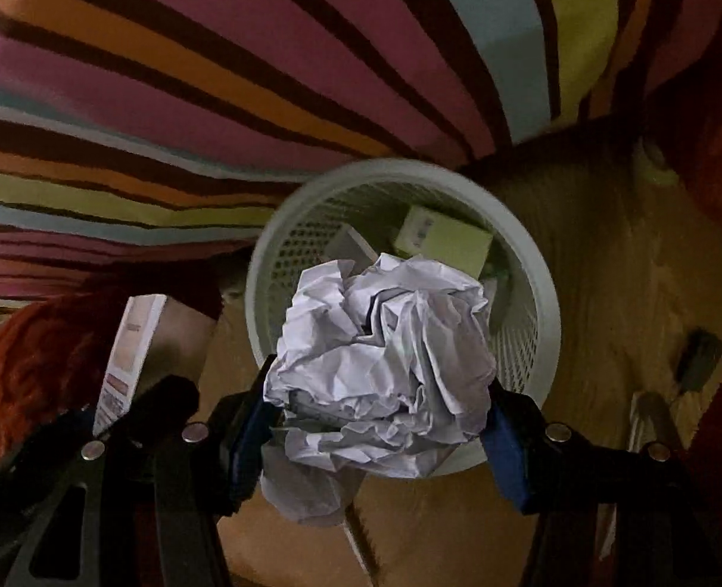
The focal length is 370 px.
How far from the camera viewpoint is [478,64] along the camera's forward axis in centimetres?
13.0

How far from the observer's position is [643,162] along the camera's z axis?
311 mm

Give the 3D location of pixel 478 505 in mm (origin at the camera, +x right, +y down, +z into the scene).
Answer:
(185, 347, 501)

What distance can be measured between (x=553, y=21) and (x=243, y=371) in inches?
26.17

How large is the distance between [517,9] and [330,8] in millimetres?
69

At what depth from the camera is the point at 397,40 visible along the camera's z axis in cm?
11.0

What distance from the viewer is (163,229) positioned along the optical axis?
24.2cm

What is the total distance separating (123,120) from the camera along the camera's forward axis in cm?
11.4

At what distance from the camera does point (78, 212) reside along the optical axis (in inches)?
6.74

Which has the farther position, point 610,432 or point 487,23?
point 610,432

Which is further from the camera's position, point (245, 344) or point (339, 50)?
point (245, 344)

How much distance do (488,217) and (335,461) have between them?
0.18m

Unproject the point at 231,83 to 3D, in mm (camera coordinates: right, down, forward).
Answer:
(-50, -78, 115)

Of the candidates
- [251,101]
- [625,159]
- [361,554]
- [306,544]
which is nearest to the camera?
[251,101]

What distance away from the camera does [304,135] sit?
0.17m

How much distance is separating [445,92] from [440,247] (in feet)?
0.61

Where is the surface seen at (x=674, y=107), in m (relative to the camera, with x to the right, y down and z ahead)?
(0.253, -0.146, 0.184)

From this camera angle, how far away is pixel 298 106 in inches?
5.61

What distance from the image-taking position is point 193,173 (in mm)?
176

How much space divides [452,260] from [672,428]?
357 millimetres

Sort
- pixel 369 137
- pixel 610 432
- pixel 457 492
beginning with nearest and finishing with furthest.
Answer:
pixel 369 137 → pixel 610 432 → pixel 457 492

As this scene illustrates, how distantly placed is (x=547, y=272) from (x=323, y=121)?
0.15 meters
